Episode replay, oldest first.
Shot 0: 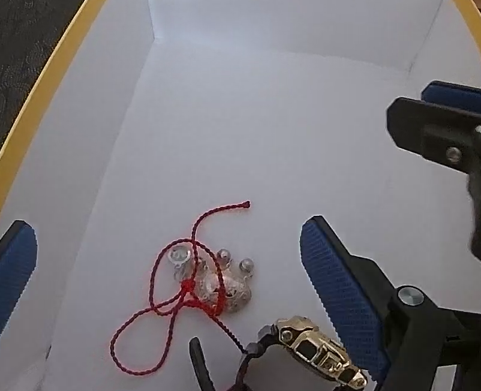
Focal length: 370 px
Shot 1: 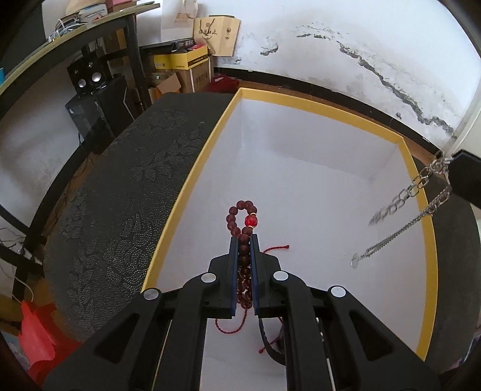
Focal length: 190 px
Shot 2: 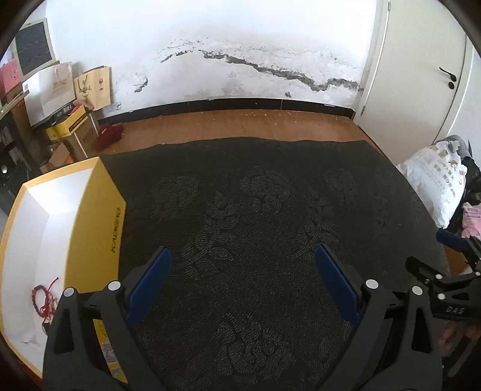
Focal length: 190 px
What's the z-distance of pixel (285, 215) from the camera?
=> 28.3 centimetres.
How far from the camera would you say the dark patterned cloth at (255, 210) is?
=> 28.5 centimetres.
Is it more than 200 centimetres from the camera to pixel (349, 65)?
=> No.
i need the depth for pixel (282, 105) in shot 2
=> 145.4 centimetres.
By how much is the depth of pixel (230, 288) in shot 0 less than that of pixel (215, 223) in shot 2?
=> 6.4 centimetres.
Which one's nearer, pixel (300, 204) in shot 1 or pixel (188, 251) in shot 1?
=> Pixel (188, 251) in shot 1.
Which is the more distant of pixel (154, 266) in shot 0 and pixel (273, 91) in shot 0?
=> Pixel (273, 91) in shot 0.
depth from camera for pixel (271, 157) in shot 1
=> 28.1 centimetres.
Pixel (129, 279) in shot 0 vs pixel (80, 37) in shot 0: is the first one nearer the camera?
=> No.
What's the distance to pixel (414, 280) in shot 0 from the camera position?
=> 21.9 centimetres.
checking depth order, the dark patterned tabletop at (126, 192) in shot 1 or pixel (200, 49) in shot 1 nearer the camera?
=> The dark patterned tabletop at (126, 192) in shot 1.
